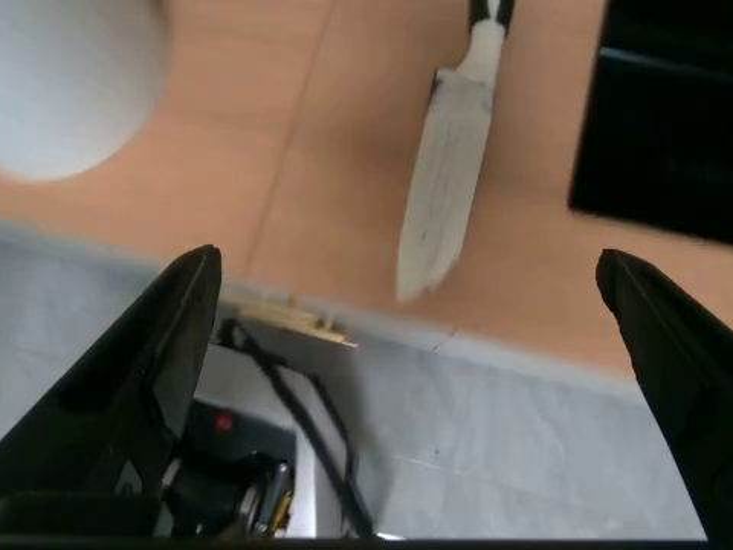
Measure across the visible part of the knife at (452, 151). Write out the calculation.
Physical span ≈ 3.8 cm
Endpoints: (420, 144), (481, 158)
Span in pixels = √((481 - 420)² + (158 - 144)²) = 63 px
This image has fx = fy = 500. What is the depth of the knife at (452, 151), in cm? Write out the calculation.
Depth = focal length × physical span / span in pixels = 500 × 3.8 / 63 = 30.2 cm
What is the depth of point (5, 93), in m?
0.286
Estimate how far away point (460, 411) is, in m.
1.000
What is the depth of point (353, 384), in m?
1.020
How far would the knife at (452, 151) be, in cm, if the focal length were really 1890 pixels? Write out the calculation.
Depth = focal length × physical span / span in pixels = 1890 × 3.8 / 63 = 114.0 cm
